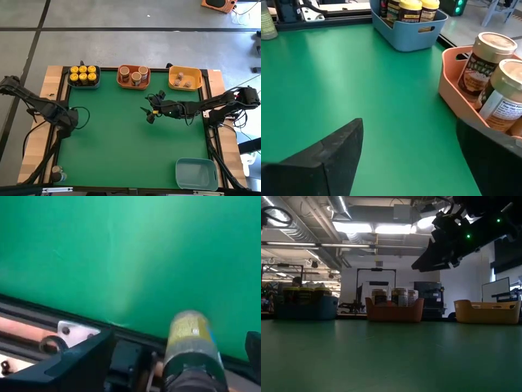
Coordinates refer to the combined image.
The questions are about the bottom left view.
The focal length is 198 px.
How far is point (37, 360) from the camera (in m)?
0.252
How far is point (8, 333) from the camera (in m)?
0.260
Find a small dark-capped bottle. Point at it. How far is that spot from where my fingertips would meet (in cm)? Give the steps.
Where the fingertips would meet: pixel (174, 340), depth ≈ 11.0 cm
Small dark-capped bottle: pixel (193, 355), depth ≈ 13.4 cm
Forward = object depth − fingertip depth = 13.4 − 11.0 = 2.4 cm
Right of the fingertips ≈ 1.5 cm
Down from the fingertips ≈ 1.5 cm
Straight-line distance = √(forward² + right² + down²) = √(2.4² + 1.5² + 1.5²) = 3.2 cm
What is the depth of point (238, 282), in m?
0.204
